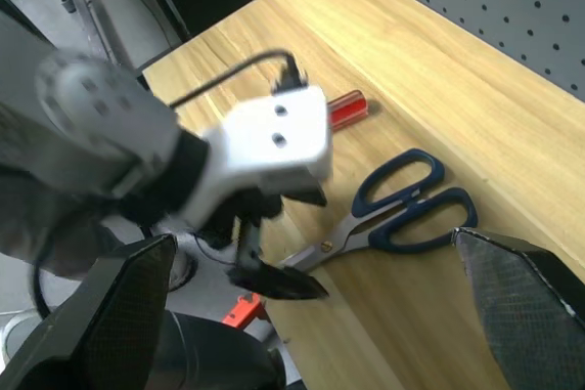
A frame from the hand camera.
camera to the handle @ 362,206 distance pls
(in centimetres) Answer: 31.4 centimetres
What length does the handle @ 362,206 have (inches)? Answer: 3.0 inches
